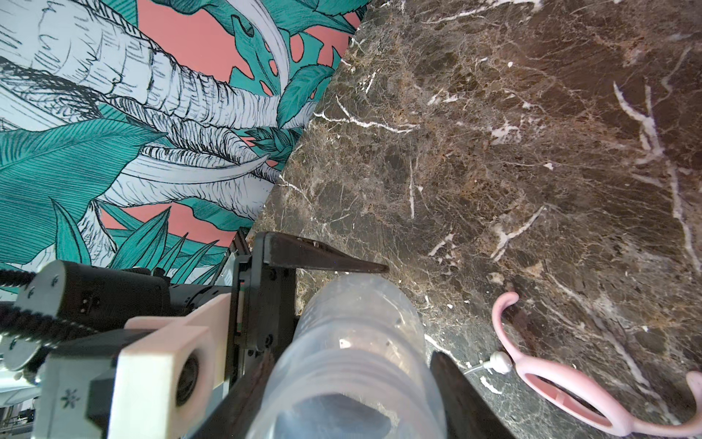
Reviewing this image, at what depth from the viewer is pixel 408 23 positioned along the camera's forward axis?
1.406ft

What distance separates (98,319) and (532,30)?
18.80 inches

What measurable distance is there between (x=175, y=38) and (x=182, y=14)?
0.04 meters

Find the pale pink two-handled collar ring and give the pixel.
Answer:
(562, 391)

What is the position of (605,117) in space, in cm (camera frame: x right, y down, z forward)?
(24.8, -9.7, 23.6)

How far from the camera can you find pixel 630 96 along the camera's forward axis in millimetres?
227

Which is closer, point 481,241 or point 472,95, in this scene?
point 481,241

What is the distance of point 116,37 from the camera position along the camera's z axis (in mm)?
385

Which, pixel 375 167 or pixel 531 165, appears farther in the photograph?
pixel 375 167

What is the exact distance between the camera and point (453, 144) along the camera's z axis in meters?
0.33

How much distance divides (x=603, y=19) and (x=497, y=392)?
37.1cm

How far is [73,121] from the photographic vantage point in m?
0.41

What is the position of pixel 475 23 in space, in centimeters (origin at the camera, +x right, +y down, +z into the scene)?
(18.0, -26.4, 34.5)

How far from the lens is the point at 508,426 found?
0.24 metres

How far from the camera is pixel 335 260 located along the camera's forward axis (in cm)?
15.9

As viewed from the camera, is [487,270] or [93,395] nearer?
[93,395]

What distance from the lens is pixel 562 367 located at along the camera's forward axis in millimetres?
181

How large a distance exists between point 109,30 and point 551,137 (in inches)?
24.56
